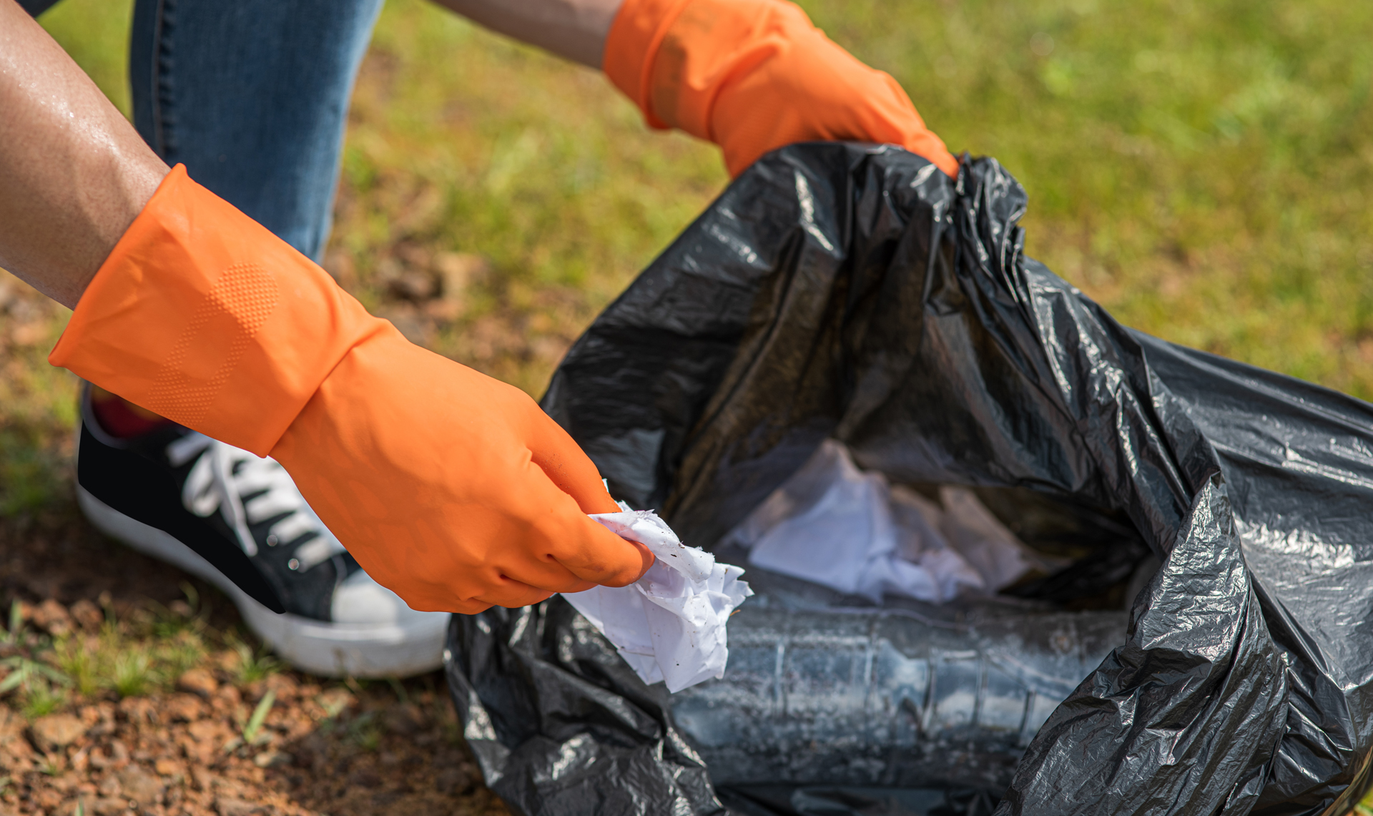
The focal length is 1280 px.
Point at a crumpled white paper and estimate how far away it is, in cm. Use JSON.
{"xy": [880, 536], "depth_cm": 72.3}
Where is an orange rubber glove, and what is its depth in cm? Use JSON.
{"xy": [345, 413], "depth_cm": 49.3}
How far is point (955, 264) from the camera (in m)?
0.597
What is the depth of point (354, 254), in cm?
100.5
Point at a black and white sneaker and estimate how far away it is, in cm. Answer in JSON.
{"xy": [250, 548], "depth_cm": 69.2}
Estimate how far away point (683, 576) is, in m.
0.541
